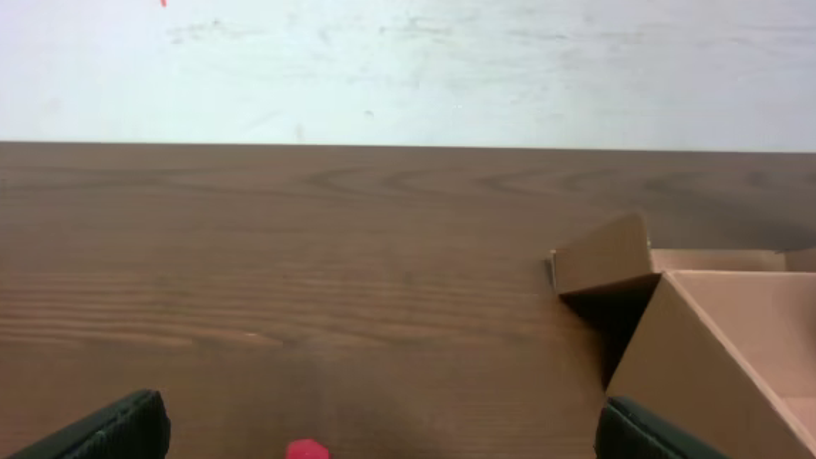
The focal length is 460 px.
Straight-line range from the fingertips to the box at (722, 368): 0.186 m.
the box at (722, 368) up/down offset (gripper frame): Down by 0.061 m.
